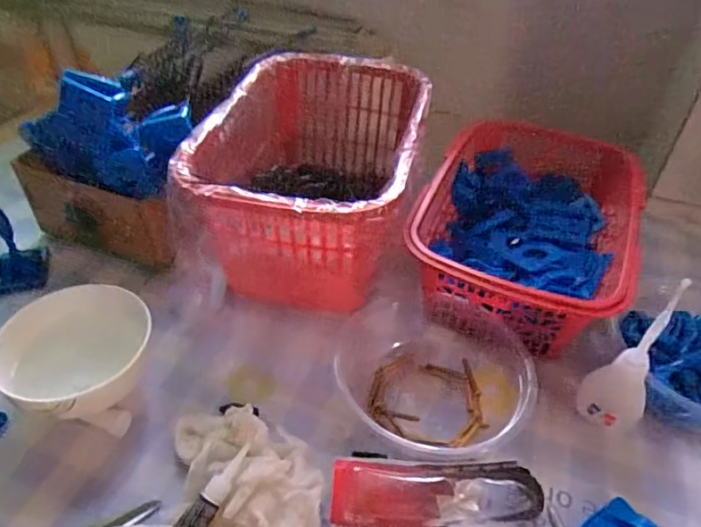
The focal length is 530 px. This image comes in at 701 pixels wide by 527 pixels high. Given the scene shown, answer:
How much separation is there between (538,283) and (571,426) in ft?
0.35

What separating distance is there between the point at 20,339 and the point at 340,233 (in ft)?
0.67

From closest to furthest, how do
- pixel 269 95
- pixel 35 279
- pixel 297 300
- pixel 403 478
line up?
pixel 403 478 < pixel 297 300 < pixel 35 279 < pixel 269 95

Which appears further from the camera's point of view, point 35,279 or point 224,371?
point 35,279

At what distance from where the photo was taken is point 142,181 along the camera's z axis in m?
0.39

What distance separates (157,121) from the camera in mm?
397

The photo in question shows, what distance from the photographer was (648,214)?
49.3cm

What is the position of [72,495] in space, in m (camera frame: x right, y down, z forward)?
(-0.155, 0.129, 0.298)

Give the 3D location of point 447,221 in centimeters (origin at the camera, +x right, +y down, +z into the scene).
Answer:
(7.9, -3.4, 43.8)

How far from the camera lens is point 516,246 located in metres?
0.42

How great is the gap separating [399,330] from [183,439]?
158mm

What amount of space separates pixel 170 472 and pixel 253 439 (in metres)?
0.05

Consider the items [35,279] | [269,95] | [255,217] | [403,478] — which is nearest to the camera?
[403,478]

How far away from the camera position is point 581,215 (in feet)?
1.41

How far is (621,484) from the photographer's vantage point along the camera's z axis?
1.018ft

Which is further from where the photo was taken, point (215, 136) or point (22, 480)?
point (215, 136)

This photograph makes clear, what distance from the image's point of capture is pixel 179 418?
1.076 feet

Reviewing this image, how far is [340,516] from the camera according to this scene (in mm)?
280

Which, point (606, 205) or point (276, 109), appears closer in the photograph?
point (606, 205)

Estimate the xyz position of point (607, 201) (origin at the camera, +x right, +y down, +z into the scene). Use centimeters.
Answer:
(20.7, -5.0, 42.9)

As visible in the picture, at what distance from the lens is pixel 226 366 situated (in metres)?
0.37

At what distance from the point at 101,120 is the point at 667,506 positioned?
43.2 centimetres
